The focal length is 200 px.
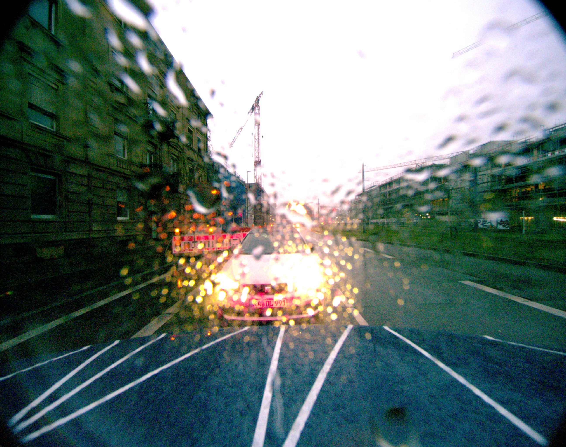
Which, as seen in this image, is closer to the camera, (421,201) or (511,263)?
(511,263)

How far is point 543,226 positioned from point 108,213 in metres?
63.2

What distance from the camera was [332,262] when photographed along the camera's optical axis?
7.99 metres

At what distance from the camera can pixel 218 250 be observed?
1110 cm

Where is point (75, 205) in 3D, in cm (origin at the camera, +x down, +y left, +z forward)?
(-92, 939, 893)

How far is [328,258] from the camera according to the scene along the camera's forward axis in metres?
9.08

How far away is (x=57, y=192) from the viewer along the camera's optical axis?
8.42 metres

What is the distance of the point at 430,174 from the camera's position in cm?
6402

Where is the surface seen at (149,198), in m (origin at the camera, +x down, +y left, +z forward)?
(-1.99, 10.08, 14.83)

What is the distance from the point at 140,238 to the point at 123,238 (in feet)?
4.13

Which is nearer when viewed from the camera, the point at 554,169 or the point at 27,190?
the point at 27,190

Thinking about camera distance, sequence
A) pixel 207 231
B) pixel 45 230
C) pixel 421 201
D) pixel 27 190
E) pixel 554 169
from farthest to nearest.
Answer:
pixel 421 201 > pixel 554 169 > pixel 207 231 > pixel 45 230 > pixel 27 190

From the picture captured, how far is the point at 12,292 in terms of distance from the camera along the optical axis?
4.92m

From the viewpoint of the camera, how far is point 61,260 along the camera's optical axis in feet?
27.0

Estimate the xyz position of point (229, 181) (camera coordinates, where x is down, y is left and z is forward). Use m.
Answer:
(-6.19, 7.69, 27.87)

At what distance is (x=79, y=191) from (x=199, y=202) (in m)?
12.5

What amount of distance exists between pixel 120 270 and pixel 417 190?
80747 mm

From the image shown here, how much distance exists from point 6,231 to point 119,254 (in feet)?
12.5

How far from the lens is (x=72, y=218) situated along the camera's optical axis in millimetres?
8792

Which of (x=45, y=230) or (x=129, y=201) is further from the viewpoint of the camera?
(x=129, y=201)

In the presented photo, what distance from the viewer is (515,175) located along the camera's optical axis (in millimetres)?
38458

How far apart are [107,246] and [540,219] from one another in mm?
62670

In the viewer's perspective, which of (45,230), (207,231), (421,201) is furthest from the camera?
(421,201)
